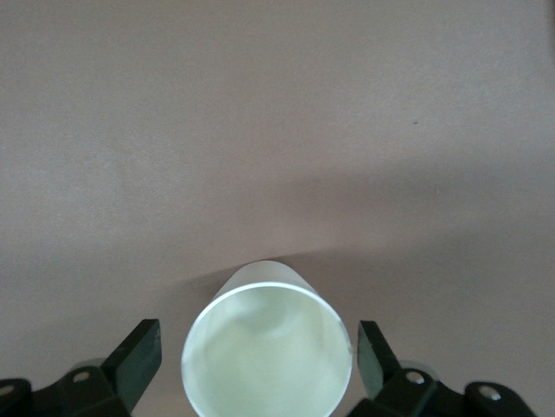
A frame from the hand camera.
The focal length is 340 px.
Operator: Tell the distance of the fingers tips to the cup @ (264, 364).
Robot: 5.0 centimeters
